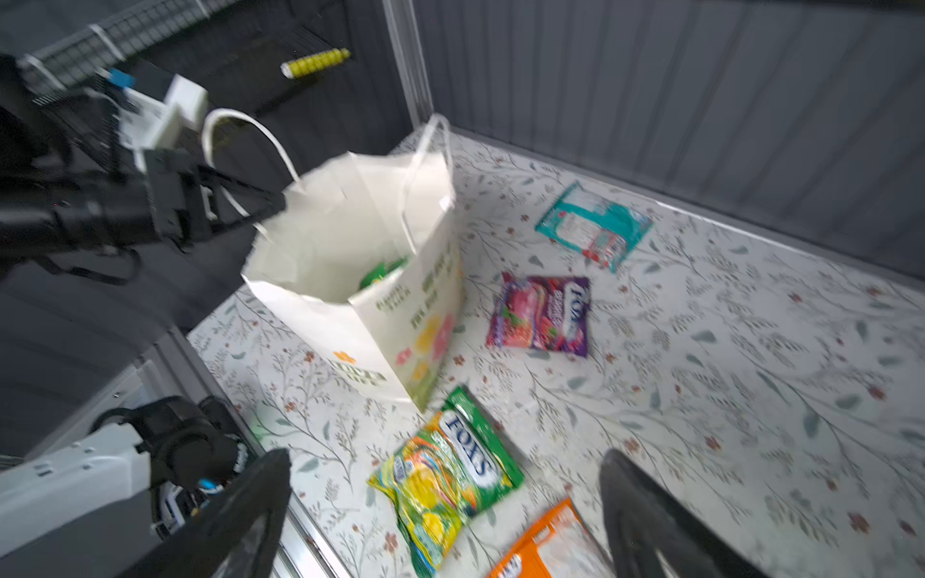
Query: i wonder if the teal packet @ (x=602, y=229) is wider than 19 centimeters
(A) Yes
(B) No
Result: (B)
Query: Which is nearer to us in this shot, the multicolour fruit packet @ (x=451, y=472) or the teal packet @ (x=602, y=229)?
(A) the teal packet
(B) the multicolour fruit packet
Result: (B)
